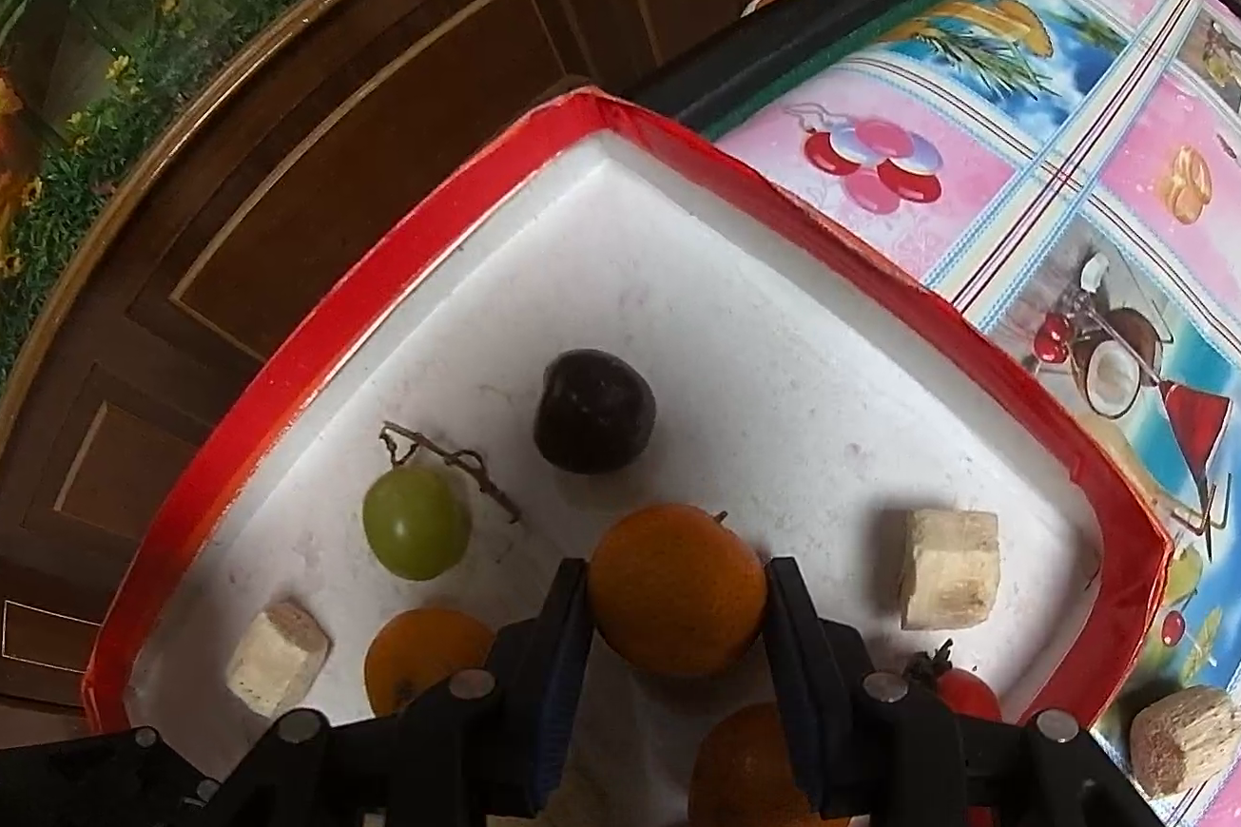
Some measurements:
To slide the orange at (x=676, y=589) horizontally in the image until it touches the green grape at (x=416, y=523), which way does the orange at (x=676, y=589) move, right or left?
Left.

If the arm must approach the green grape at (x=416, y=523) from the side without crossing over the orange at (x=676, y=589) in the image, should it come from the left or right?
Left.

